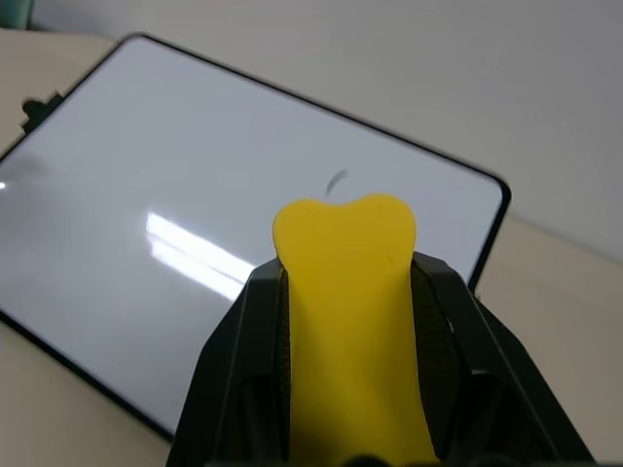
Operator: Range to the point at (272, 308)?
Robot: The depth of the point at (272, 308) is 0.072 metres.
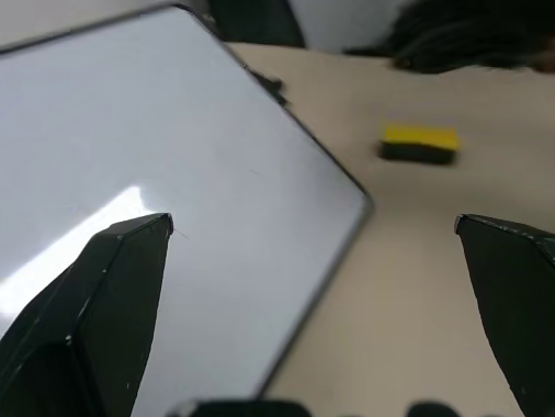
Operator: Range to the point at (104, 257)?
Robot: The depth of the point at (104, 257) is 0.071 metres.
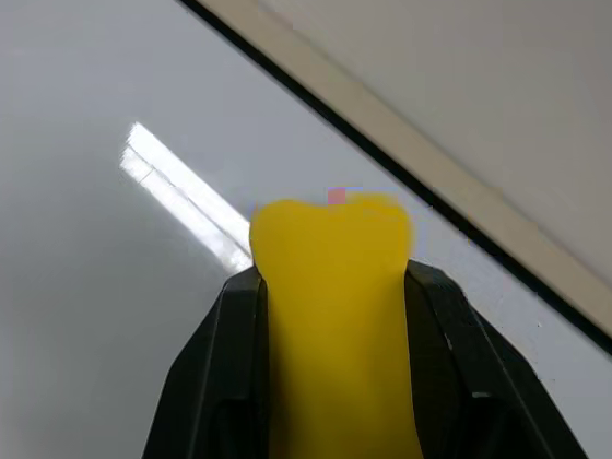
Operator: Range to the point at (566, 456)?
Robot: The depth of the point at (566, 456) is 0.057 metres.
